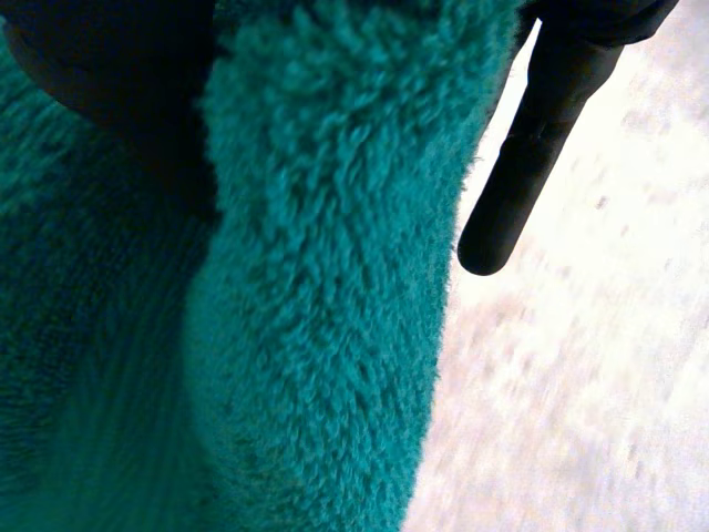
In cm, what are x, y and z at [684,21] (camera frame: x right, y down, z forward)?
(63.0, -45.5, 81.9)

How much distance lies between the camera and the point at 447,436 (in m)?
0.495

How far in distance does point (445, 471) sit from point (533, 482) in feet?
0.339

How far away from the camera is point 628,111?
2.356 ft

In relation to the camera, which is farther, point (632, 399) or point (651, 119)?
point (651, 119)

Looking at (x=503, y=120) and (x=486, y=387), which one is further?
(x=503, y=120)

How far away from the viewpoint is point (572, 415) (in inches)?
20.65

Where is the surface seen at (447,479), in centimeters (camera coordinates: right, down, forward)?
(10.6, 23.9, 47.8)

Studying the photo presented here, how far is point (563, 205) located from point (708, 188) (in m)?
0.267

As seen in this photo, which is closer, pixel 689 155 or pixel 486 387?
pixel 486 387

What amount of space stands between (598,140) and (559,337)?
0.340m

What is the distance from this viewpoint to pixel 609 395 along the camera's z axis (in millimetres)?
541

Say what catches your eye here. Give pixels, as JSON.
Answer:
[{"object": "green towel", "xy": [311, 278]}]

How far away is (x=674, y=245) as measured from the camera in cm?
63.8

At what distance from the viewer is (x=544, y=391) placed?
53.0 cm

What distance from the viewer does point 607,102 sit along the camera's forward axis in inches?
28.23

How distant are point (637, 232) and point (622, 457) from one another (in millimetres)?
317

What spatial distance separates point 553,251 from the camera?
60.2cm
